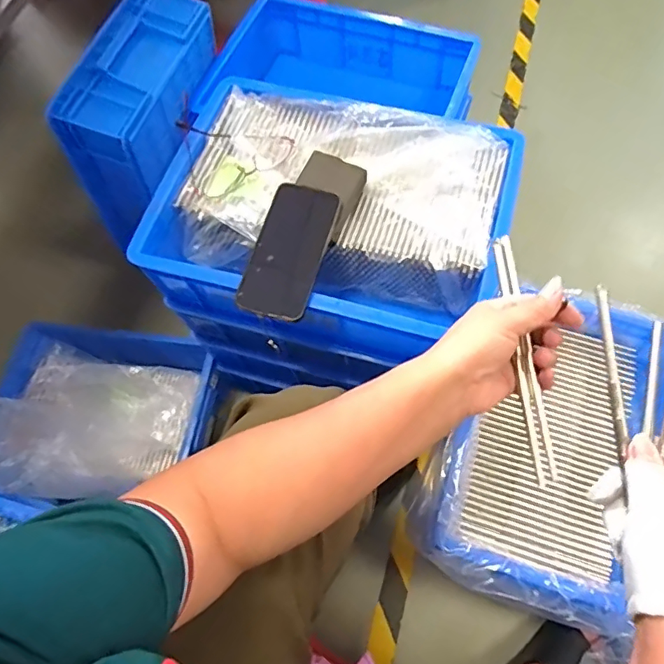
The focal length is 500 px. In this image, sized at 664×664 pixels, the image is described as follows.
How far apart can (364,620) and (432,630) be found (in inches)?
4.34

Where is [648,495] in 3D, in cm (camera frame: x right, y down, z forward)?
(22.0, 11.3, 33.0)

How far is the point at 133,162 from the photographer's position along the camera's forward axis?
760 mm

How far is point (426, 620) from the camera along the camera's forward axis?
0.769m

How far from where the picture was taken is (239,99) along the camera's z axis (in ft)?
2.260

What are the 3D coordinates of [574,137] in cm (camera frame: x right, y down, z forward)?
(55.1, -43.8, 113.3)

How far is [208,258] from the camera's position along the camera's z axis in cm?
65.1

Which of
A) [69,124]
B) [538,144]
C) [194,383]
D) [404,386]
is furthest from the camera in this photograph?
[538,144]

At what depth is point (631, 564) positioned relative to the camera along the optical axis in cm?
31.4

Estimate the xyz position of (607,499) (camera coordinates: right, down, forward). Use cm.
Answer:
(20.5, 12.5, 35.4)

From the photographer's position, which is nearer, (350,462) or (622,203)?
(350,462)

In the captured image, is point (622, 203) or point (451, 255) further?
point (622, 203)

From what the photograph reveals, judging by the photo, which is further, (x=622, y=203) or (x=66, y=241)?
(x=66, y=241)

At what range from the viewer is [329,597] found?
0.778 meters

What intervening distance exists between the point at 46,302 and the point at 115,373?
54.8cm

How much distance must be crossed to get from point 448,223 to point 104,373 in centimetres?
58.2

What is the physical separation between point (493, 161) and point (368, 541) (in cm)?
60.4

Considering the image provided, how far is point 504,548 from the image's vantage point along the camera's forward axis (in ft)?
2.063

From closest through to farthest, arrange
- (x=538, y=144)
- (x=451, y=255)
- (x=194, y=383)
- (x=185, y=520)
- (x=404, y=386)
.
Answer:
1. (x=185, y=520)
2. (x=404, y=386)
3. (x=451, y=255)
4. (x=194, y=383)
5. (x=538, y=144)

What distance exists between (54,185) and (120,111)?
0.517 m

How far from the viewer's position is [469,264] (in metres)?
0.561

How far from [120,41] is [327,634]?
3.054ft

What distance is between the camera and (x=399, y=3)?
144.9 centimetres
